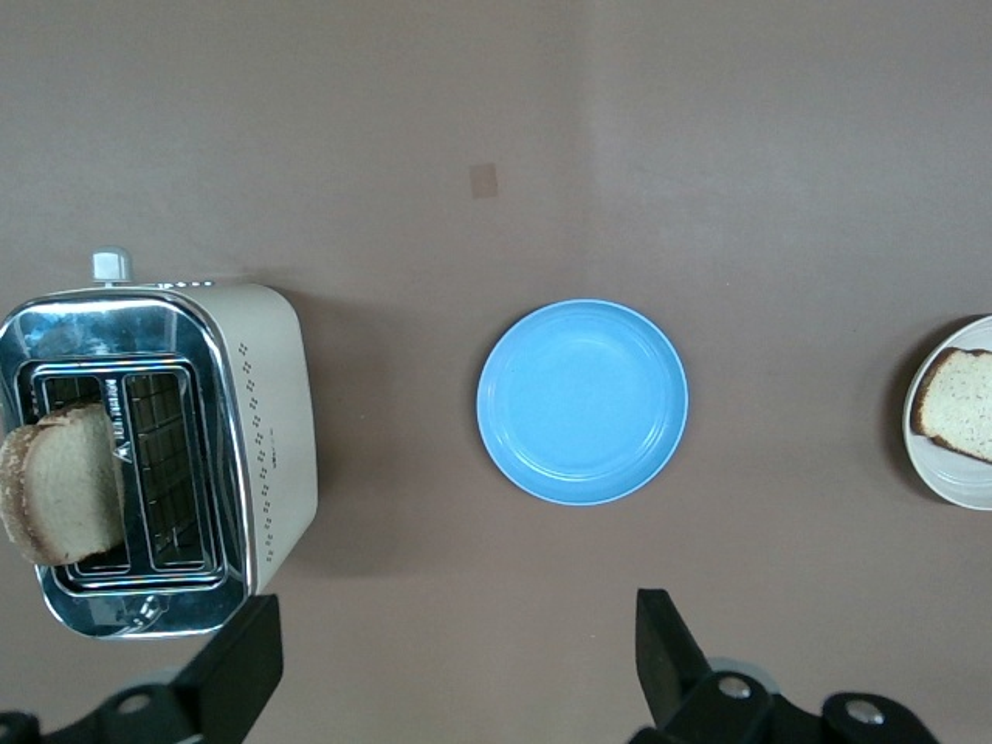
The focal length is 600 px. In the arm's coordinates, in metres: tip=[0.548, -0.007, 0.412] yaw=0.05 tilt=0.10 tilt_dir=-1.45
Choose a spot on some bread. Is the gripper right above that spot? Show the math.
Bread: at (59, 468)
Where the gripper would land: (486, 363)
Gap right in the picture ≈ -0.270 m
Gap up in the picture ≈ -0.032 m
Picture right, in the arm's axes = (cos(yaw), sin(yaw)) = (cos(0.05), sin(0.05)) = (0.999, 0.050)
Picture up, in the arm's axes = (-sin(yaw), cos(yaw)) = (-0.050, 0.999)
Move = gap right * picture right + gap up * picture up = -0.270 * (0.999, 0.050) + (-0.032) * (-0.050, 0.999) = (-0.268, -0.045) m
New position = tip + move = (0.548, -0.007) + (-0.268, -0.045) = (0.280, -0.052) m
Length of the move = sqrt((-0.268)^2 + (-0.045)^2) = 0.272 m
Lined up (within 0.02 m)? 0.272 >= 0.02, so no
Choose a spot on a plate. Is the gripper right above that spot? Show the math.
Plate: at (583, 391)
Where the gripper would land: (486, 363)
Gap right in the picture ≈ 0.092 m
Gap up in the picture ≈ -0.031 m
Picture right, in the arm's axes = (cos(yaw), sin(yaw)) = (cos(0.05), sin(0.05)) = (0.999, 0.050)
Picture up, in the arm's axes = (-sin(yaw), cos(yaw)) = (-0.050, 0.999)
Move = gap right * picture right + gap up * picture up = 0.092 * (0.999, 0.050) + (-0.031) * (-0.050, 0.999) = (0.093, -0.026) m
New position = tip + move = (0.548, -0.007) + (0.093, -0.026) = (0.641, -0.033) m
Length of the move = sqrt(0.093^2 + (-0.026)^2) = 0.097 m
Lined up (within 0.02 m)? 0.097 >= 0.02, so no
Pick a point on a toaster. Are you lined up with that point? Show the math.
Toaster: at (194, 365)
Where the gripper would land: (486, 363)
Gap right in the picture ≈ -0.188 m
Gap up in the picture ≈ 0.030 m
Picture right, in the arm's axes = (cos(yaw), sin(yaw)) = (cos(0.05), sin(0.05)) = (0.999, 0.050)
Picture up, in the arm's axes = (-sin(yaw), cos(yaw)) = (-0.050, 0.999)
Move = gap right * picture right + gap up * picture up = -0.188 * (0.999, 0.050) + 0.030 * (-0.050, 0.999) = (-0.189, 0.021) m
New position = tip + move = (0.548, -0.007) + (-0.189, 0.021) = (0.359, 0.014) m
Length of the move = sqrt((-0.189)^2 + 0.021^2) = 0.190 m
Lined up (within 0.02 m)? 0.190 >= 0.02, so no
